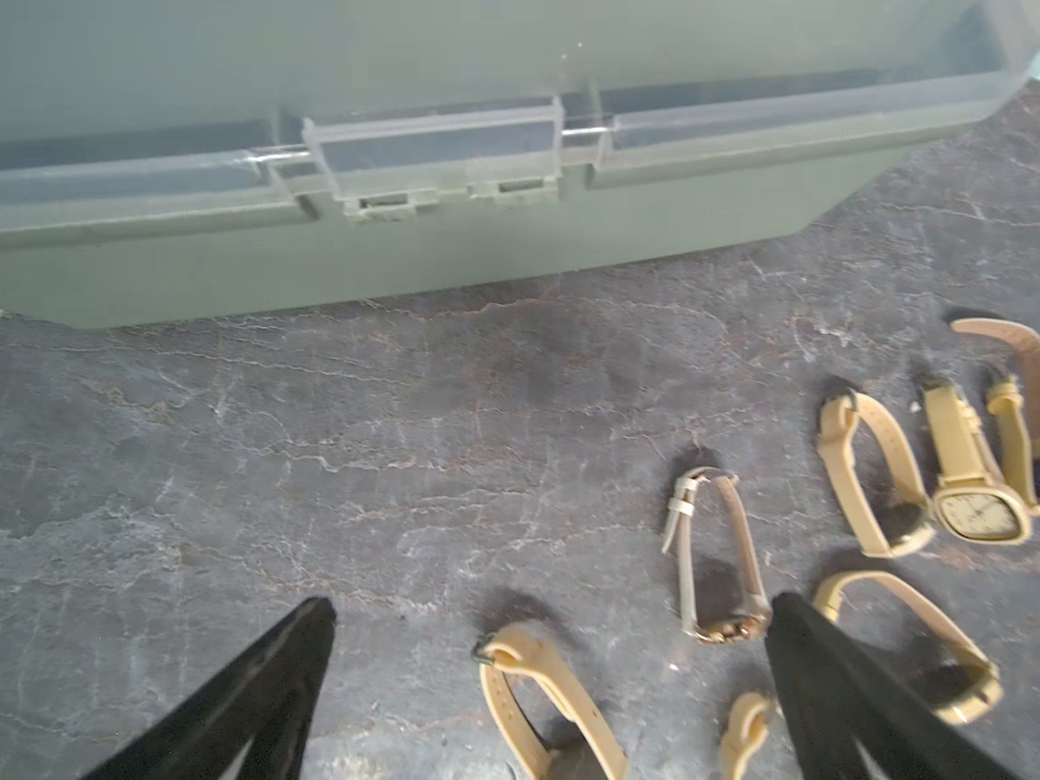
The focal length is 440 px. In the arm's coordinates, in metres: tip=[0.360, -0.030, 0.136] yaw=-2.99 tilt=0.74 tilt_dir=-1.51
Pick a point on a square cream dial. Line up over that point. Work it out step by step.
Square cream dial: pixel (979, 520)
Going straight down, the gripper lands at: (527, 558)
Error right in the image ≈ 0.238 m
Error up in the image ≈ 0.015 m
Image right, in the arm's axes = (cos(yaw), sin(yaw)) = (cos(-2.99), sin(-2.99)) = (-0.989, -0.151)
Image up, in the arm's axes = (-sin(yaw), cos(yaw)) = (0.151, -0.989)
Move = error right * image right + error up * image up = 0.238 * (-0.989, -0.151) + 0.015 * (0.151, -0.989) = (-0.233, -0.051) m
Target = tip + move = (0.360, -0.030) + (-0.233, -0.051) = (0.127, -0.081) m
Distance to move = sqrt((-0.233)^2 + (-0.051)^2) = 0.239 m
Lined up already (within 0.02 m)? 0.239 >= 0.02, so no
